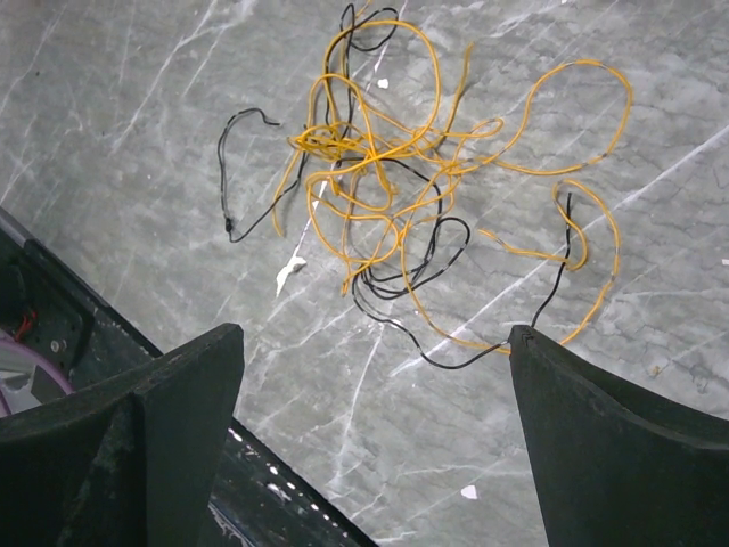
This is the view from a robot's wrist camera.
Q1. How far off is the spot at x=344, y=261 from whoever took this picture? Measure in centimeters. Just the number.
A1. 31.3

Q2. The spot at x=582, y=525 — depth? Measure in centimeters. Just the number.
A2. 8.9

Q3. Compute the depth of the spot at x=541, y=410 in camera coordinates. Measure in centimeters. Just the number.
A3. 11.3

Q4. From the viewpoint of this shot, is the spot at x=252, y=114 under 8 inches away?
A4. no

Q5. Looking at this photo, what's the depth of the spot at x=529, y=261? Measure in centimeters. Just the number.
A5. 25.8

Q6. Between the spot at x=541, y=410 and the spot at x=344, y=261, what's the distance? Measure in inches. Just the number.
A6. 8.3

